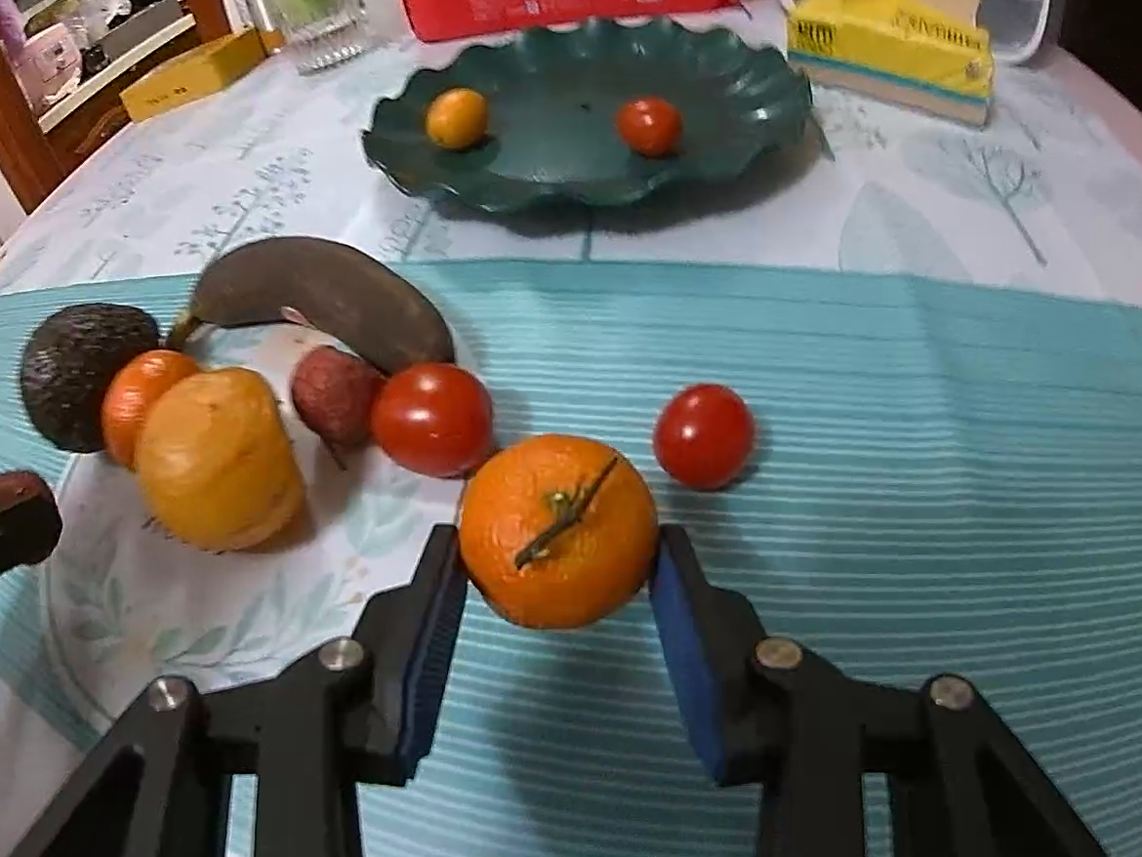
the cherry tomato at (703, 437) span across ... 2.6cm.
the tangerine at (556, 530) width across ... 3.8cm.
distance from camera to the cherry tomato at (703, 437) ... 14.8cm.
